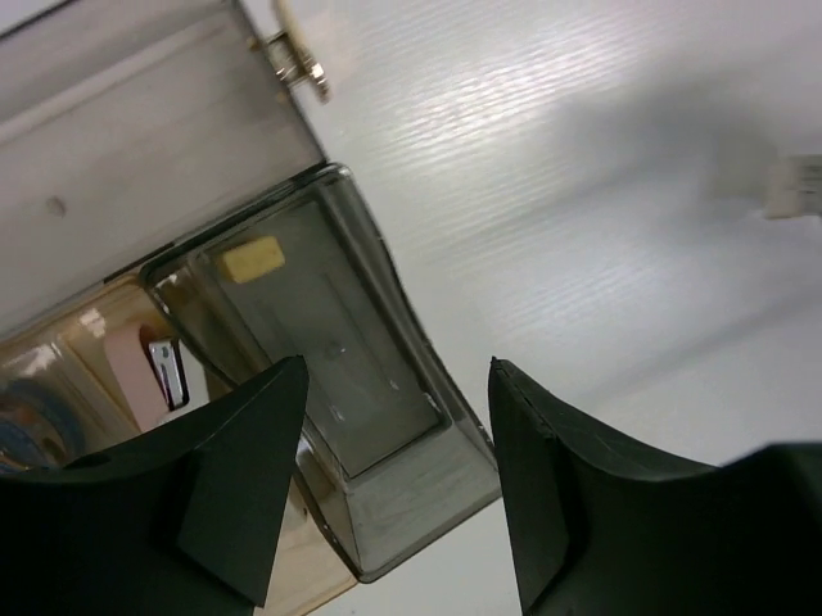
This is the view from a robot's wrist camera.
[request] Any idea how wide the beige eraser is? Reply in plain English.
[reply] Somewhere near 0.6 inches.
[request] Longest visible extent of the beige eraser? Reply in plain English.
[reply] close to 0.9 inches
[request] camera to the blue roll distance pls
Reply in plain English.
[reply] Roughly 8.0 inches from the viewpoint.
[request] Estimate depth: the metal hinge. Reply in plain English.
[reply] Close to 7.1 inches.
